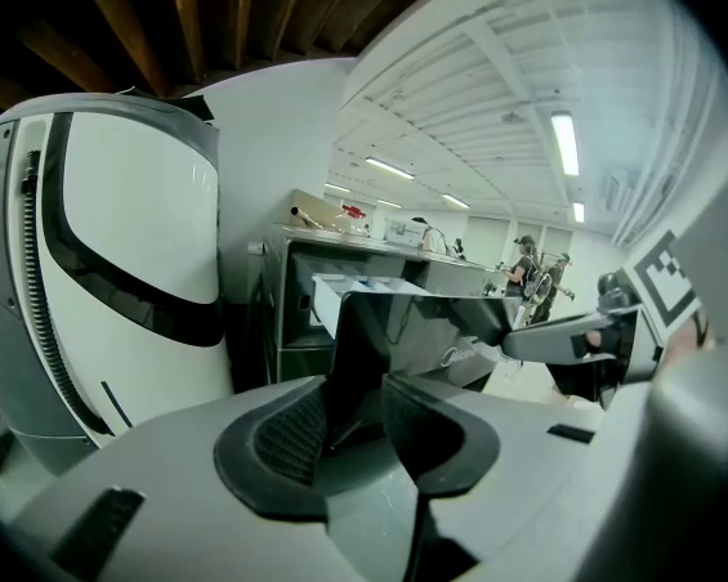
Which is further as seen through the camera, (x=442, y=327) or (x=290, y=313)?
(x=290, y=313)

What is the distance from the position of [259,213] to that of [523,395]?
293.4 centimetres

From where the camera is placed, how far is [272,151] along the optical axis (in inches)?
45.96

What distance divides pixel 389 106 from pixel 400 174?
1.88m

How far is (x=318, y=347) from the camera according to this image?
0.24 m

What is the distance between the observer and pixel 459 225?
542.2cm

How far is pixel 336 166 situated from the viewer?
394.8 centimetres

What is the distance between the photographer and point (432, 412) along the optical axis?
2.86 inches

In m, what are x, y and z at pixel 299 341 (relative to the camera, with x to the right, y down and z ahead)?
(-0.082, 0.065, 0.237)

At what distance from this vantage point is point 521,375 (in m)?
1.89

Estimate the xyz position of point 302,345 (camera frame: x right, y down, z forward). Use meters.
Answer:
(-0.078, 0.070, 0.235)

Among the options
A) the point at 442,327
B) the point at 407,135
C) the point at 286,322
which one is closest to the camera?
the point at 442,327

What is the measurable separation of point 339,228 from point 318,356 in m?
0.93

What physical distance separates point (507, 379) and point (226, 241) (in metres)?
3.00

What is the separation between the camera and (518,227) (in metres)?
4.52

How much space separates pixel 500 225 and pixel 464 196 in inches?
58.47

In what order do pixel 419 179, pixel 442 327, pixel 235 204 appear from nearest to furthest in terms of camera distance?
pixel 442 327 < pixel 235 204 < pixel 419 179

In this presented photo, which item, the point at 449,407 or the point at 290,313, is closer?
the point at 449,407

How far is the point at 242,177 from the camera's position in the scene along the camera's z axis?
1.12 metres

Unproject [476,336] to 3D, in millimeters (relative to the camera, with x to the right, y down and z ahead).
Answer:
(92, 38, 146)

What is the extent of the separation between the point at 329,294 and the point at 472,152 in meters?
3.58

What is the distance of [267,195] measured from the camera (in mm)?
1282
